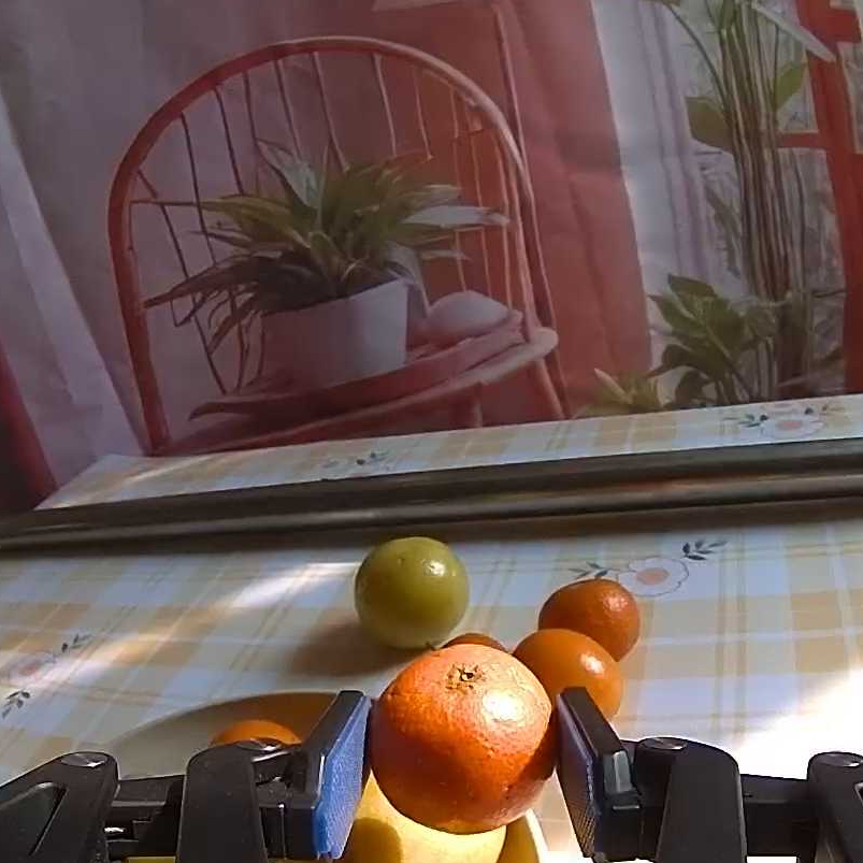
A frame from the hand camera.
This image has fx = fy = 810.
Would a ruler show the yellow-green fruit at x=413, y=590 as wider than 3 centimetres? yes
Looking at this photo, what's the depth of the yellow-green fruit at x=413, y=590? 317 millimetres
